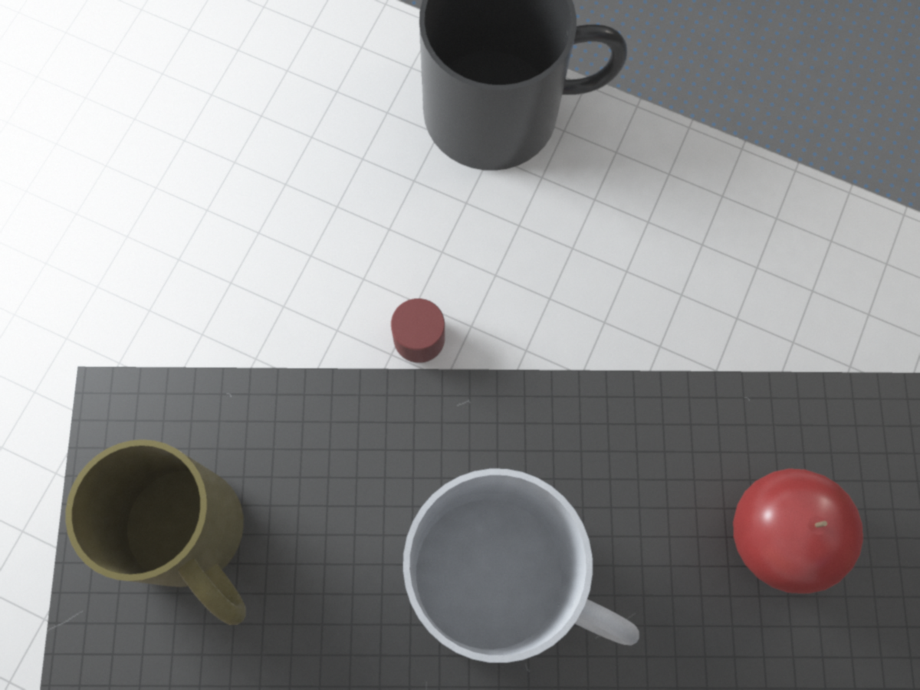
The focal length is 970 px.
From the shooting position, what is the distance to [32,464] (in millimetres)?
576

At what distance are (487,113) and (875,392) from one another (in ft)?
0.956

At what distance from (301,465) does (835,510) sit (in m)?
0.301

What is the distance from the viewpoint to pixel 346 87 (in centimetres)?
64.8

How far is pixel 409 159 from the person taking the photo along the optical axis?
0.634m

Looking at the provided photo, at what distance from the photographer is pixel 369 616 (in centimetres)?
55.4

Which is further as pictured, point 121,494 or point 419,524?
point 121,494

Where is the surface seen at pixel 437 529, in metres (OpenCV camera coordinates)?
(-0.013, 0.108, 0.564)

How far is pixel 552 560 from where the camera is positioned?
560mm

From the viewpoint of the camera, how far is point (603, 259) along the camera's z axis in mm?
616

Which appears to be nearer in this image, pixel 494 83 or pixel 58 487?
pixel 58 487

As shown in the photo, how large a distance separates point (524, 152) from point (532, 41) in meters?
0.073

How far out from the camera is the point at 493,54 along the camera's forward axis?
0.651m

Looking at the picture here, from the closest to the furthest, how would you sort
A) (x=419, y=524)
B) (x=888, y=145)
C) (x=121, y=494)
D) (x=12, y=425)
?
(x=419, y=524) < (x=121, y=494) < (x=12, y=425) < (x=888, y=145)

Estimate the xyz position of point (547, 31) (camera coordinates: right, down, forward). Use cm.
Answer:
(5.5, -19.5, 60.0)

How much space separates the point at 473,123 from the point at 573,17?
83 millimetres

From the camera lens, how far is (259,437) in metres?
0.581
